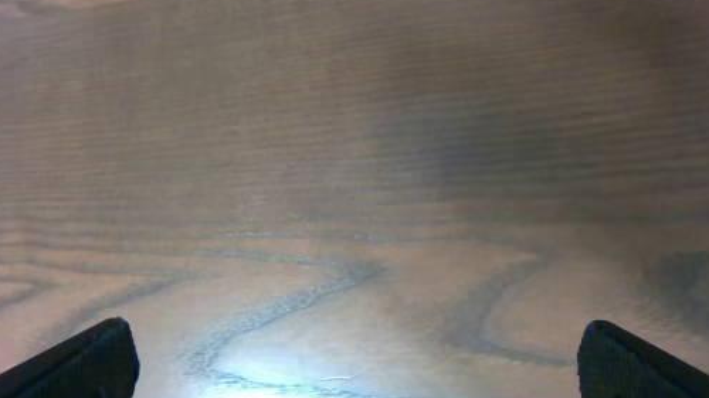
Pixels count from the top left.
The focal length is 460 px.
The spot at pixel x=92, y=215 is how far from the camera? about 269 mm
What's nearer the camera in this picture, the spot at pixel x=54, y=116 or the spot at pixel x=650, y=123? the spot at pixel x=650, y=123
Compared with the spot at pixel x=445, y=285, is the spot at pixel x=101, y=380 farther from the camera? no
